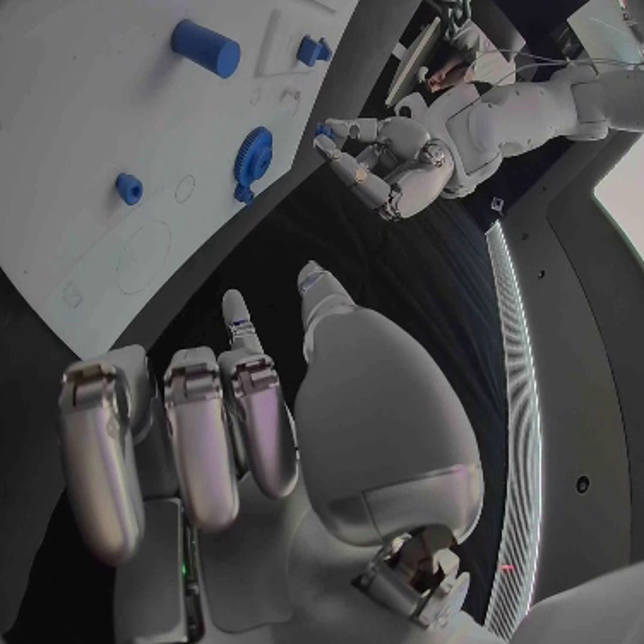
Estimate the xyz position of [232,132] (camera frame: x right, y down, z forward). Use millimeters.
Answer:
(-83, -144, 180)

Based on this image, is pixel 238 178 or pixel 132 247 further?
pixel 238 178

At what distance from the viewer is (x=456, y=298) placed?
4.656 feet

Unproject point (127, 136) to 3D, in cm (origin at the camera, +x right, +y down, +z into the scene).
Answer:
(-11.1, -8.7, 8.6)

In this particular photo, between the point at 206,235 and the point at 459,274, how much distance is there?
1.840 m

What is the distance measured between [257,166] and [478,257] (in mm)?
2569

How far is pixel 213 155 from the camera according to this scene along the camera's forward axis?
0.577ft

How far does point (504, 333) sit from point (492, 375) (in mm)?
613

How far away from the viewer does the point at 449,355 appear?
1139mm

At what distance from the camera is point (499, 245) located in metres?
2.287

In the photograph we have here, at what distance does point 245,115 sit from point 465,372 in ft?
4.542

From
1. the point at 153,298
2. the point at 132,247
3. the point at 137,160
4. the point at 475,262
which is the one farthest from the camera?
the point at 475,262

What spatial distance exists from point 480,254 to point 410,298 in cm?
175.5

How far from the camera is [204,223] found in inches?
9.12

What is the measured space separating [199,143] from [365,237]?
1.032m

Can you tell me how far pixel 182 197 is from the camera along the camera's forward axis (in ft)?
0.561

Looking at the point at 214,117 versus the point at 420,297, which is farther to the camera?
the point at 420,297

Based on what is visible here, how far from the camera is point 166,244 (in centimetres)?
18.6

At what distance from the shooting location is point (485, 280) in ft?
6.383

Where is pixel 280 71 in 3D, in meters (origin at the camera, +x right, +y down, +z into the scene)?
(-0.037, -0.195, 0.170)

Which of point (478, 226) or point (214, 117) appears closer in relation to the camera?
point (214, 117)

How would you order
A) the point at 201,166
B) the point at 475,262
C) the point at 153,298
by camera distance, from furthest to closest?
the point at 475,262 > the point at 153,298 > the point at 201,166

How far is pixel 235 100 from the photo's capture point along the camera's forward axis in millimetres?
154
